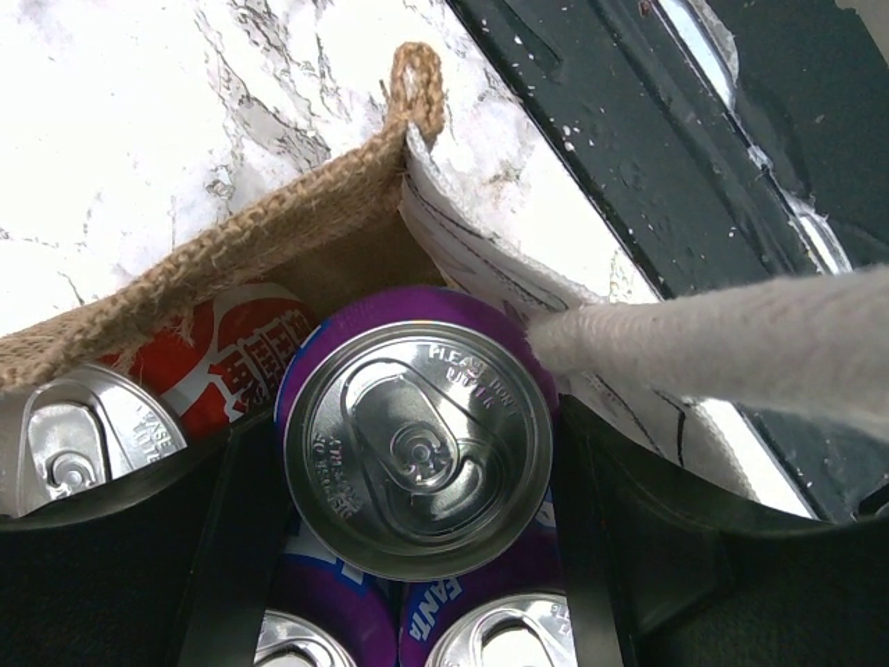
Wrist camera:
Question: The gripper must shift which way to line up with the purple beverage can near (328, 614), left or right?
A) right
B) left
Answer: B) left

Question: The gripper must shift which way to line up with the red can near (211, 375), left or right?
A) right
B) left
Answer: B) left

Question: Quick one: fingertip distance to the silver-topped can near (418, 396)?
A) 4.2 cm
B) 12.8 cm
C) 8.8 cm
D) 6.1 cm
Answer: A) 4.2 cm

